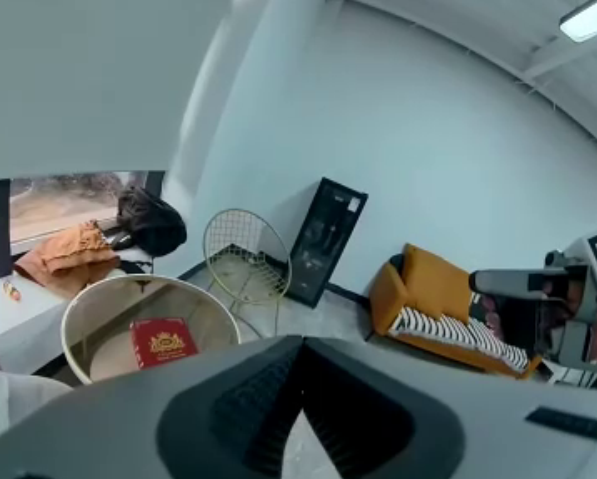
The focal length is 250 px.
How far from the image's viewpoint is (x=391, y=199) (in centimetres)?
222.5

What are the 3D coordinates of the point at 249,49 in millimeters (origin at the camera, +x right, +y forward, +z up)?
(-278, 1165, 1049)

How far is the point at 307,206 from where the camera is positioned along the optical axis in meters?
2.36

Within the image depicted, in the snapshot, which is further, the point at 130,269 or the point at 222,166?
the point at 222,166

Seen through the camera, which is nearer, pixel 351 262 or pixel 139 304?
pixel 139 304

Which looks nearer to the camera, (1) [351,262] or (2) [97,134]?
(2) [97,134]

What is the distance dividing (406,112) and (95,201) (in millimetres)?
2461

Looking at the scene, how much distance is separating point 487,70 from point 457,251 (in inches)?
70.90

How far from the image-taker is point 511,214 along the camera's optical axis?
2.07m

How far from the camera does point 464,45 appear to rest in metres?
1.66

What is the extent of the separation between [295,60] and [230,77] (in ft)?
3.35

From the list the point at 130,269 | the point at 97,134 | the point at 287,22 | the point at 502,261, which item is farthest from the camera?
the point at 502,261

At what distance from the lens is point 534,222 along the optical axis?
2.04 metres

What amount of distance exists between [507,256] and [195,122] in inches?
118.49

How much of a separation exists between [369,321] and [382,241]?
76.5 cm

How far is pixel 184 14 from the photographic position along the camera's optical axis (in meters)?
0.85

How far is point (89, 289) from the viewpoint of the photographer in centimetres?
76.7

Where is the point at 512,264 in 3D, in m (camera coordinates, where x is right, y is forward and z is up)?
(2.240, 2.181, -0.304)

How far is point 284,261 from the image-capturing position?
2527 mm

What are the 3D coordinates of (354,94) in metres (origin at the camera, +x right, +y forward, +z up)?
(0.505, 2.030, 1.306)

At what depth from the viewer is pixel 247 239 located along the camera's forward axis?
248.0 cm

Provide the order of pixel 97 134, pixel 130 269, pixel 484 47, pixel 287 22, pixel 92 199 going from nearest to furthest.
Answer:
pixel 97 134, pixel 130 269, pixel 92 199, pixel 287 22, pixel 484 47

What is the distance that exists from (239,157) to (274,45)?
0.83 metres
